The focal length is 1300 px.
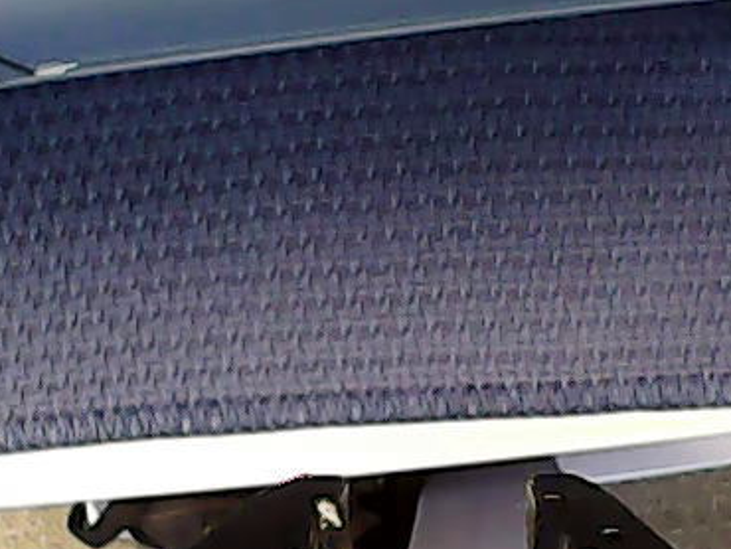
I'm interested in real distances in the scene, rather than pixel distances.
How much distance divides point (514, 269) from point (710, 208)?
1.53 inches

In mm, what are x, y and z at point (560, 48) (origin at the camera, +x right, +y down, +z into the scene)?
(36, -42, 239)

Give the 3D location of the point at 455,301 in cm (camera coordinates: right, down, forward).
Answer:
(1.7, 0.5, 24.6)

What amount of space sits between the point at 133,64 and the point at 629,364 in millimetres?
109

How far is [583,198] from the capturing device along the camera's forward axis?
0.795ft

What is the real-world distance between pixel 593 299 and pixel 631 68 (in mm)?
44

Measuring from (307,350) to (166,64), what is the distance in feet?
0.197

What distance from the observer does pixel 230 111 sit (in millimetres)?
243

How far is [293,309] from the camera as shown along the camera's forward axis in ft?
0.810

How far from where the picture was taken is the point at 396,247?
0.245m

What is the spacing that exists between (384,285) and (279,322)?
21mm

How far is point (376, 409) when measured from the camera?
0.250 metres

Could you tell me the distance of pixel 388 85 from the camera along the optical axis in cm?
24.1

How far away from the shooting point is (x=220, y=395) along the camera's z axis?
9.85 inches

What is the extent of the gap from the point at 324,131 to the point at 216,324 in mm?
42

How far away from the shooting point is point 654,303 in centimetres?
24.4

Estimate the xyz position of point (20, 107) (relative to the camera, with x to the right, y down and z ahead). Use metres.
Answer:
(-0.065, -0.032, 0.244)

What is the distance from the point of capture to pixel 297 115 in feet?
0.794
